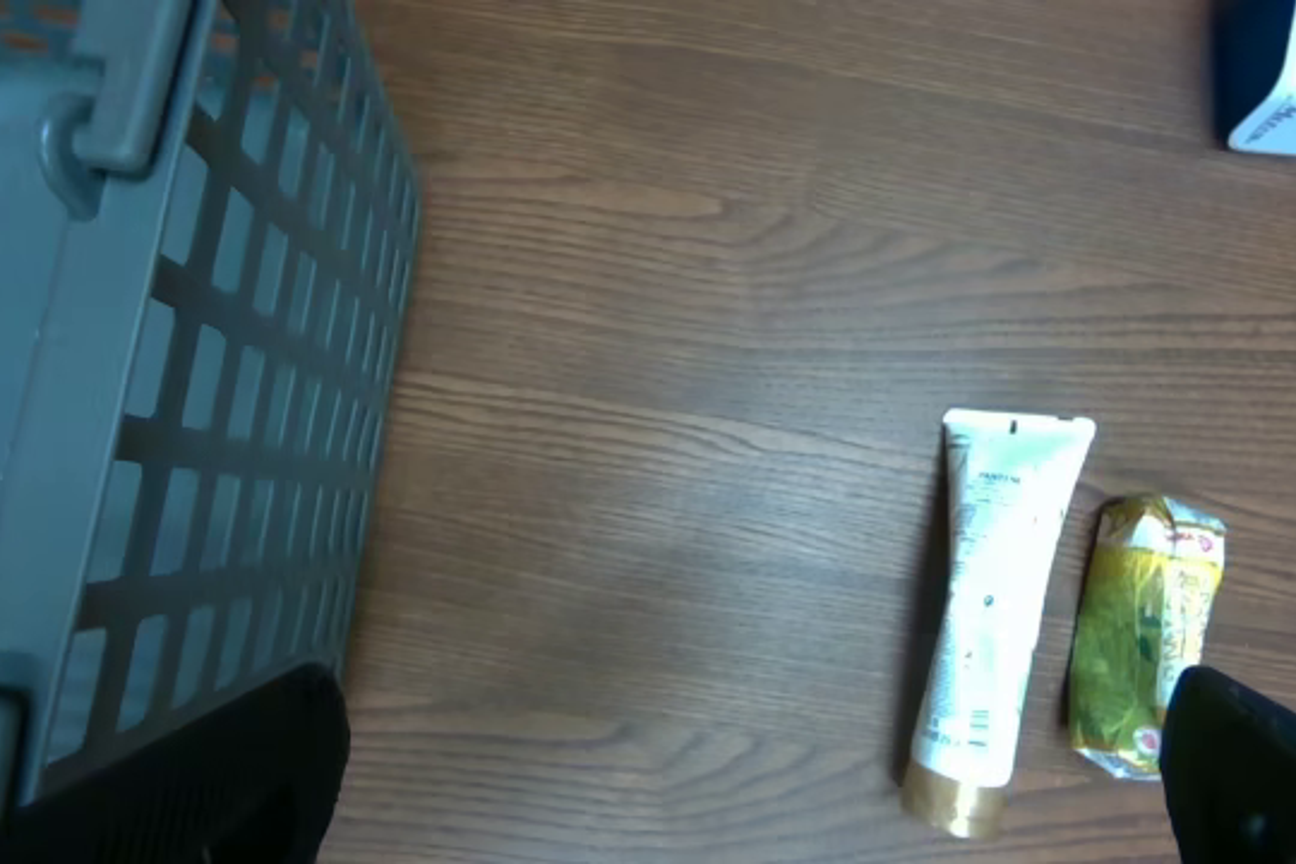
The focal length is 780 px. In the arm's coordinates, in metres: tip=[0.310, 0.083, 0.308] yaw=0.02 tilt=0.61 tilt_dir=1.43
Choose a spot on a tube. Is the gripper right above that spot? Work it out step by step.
Tube: at (1014, 452)
Where the gripper would land: (671, 584)
Offset right in the picture ≈ 0.172 m
Offset up in the picture ≈ 0.069 m
Picture right, in the arm's axes = (cos(yaw), sin(yaw)) = (cos(0.02), sin(0.02)) = (1.000, 0.020)
Picture up, in the arm's axes = (-sin(yaw), cos(yaw)) = (-0.020, 1.000)
Move = offset right × picture right + offset up × picture up = 0.172 × (1.000, 0.020) + 0.069 × (-0.020, 1.000) = (0.171, 0.072) m
Target = tip + move = (0.310, 0.083) + (0.171, 0.072) = (0.481, 0.155) m
Length of the move = √(0.171² + 0.072²) = 0.186 m
Lined up (within 0.02 m)? 0.186 ≥ 0.02, so no
